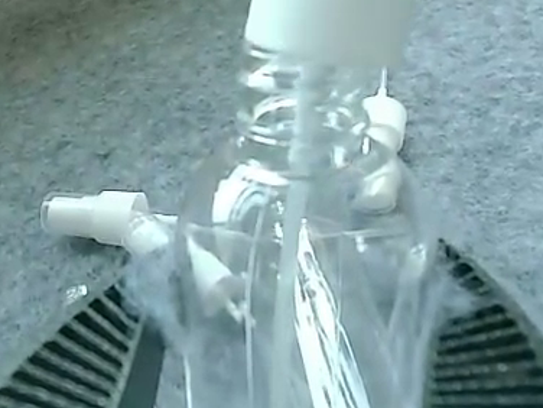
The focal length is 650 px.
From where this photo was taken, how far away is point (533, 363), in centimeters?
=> Approximately 9.5 centimeters.
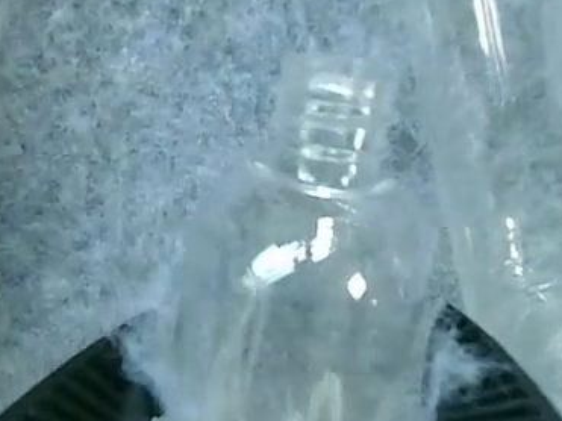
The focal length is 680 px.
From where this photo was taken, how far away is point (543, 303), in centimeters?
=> Approximately 15.1 centimeters.
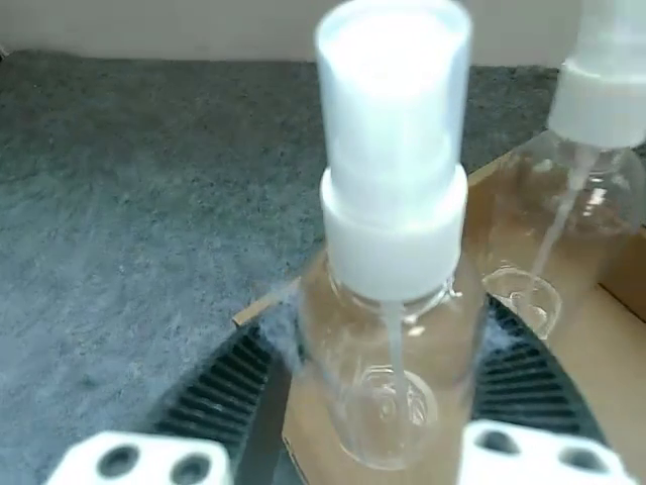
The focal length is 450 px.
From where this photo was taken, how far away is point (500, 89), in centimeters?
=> Approximately 30.2 centimeters.
